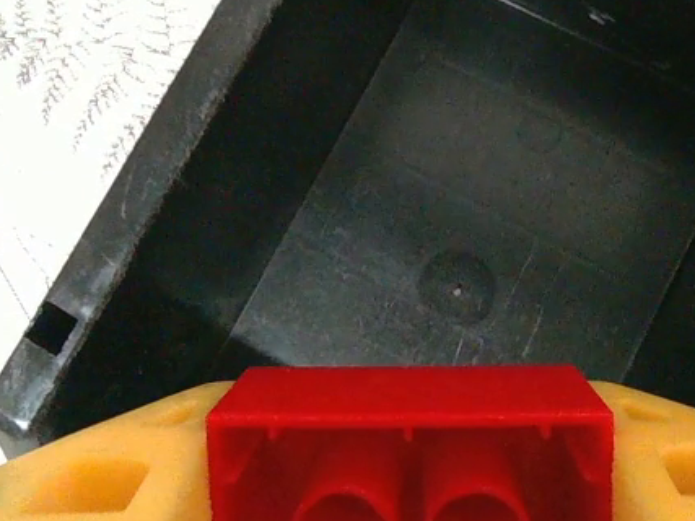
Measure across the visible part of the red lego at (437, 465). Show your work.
True size: about 4.3 cm
Endpoints: (209, 465), (612, 465)
Size in the image = 612 - 209 = 403 px
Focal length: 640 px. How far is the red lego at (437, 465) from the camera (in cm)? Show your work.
Distance = focal length * true size / size in the image = 640 * 4.3 / 403 = 6.8 cm
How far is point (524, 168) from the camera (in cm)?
17.3
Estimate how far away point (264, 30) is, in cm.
10.5
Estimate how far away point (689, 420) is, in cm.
7.6
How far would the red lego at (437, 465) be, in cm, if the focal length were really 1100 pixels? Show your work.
Distance = focal length * true size / size in the image = 1100 * 4.3 / 403 = 11.7 cm
